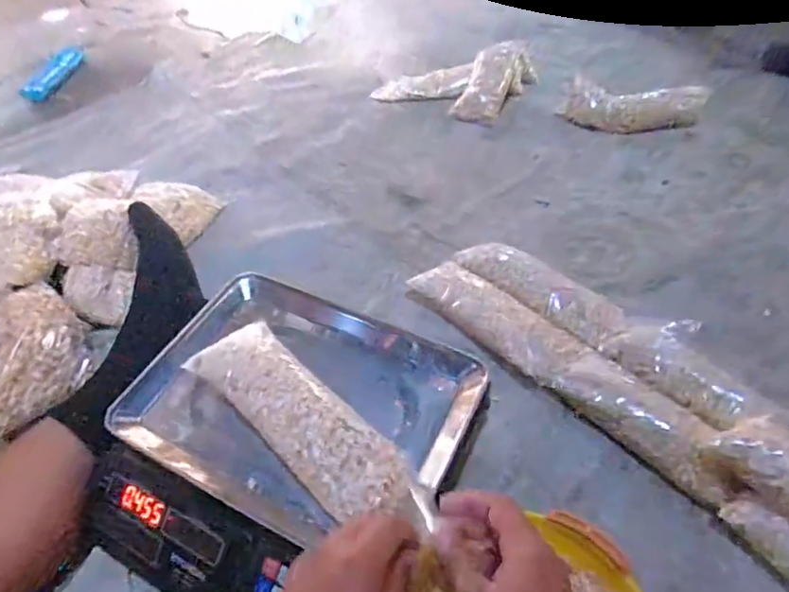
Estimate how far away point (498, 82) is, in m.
1.038
